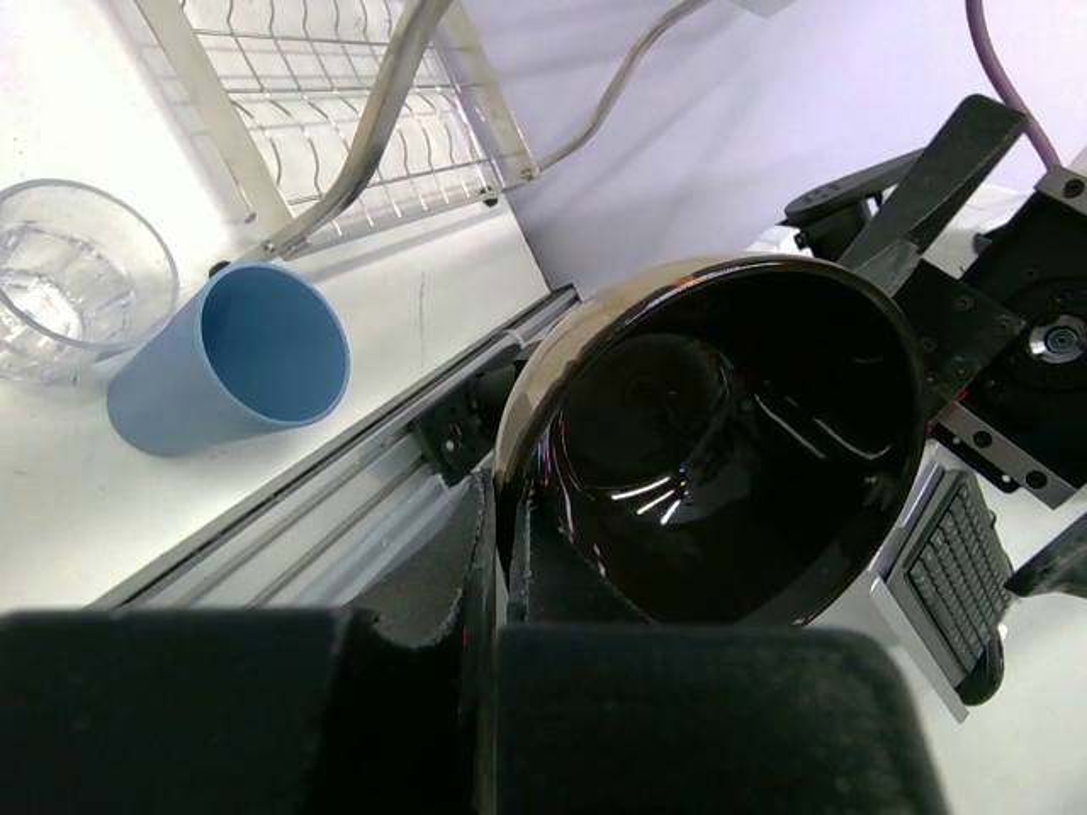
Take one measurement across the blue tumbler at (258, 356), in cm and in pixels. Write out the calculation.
Actual span ≈ 13.3 cm
Edge pixels: (161, 454), (320, 295)
Span in the image = √((320 − 161)² + (454 − 295)²) = 225 px
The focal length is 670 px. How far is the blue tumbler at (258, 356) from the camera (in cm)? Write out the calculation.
Distance from the camera = focal length × actual span / span in the image = 670 × 13.3 / 225 = 39.6 cm
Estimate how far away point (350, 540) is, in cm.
49.2
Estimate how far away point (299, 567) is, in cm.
45.3
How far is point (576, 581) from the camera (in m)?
0.088
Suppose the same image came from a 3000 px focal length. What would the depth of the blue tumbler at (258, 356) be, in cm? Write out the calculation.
Distance from the camera = focal length × actual span / span in the image = 3000 × 13.3 / 225 = 177.3 cm
